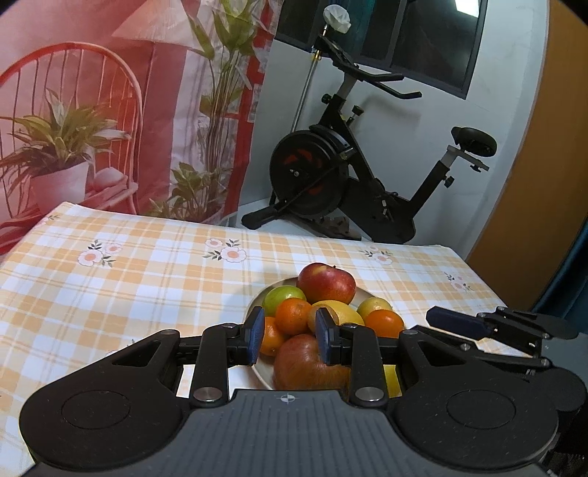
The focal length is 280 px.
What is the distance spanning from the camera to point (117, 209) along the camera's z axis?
575 millimetres

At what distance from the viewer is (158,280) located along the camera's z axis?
0.316m

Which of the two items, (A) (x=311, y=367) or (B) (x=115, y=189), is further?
(B) (x=115, y=189)

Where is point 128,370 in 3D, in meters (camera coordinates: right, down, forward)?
(-0.045, 0.035, 0.063)

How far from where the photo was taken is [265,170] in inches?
63.17

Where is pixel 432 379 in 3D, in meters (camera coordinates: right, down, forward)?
(0.039, 0.035, 0.061)

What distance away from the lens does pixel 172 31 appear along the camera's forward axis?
44.0 centimetres

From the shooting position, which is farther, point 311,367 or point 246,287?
point 246,287

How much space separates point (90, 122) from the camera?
401 millimetres

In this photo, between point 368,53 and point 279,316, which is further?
point 368,53

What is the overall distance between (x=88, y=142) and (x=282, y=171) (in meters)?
1.131

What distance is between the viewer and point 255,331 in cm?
11.4

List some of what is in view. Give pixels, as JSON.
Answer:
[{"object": "fruit", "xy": [312, 319]}, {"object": "plate", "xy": [257, 371]}]

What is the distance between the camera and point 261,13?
633 millimetres

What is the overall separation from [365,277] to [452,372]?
37.3 centimetres

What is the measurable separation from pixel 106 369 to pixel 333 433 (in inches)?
2.52

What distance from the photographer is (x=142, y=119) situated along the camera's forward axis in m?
0.524

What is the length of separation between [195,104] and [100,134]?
301mm
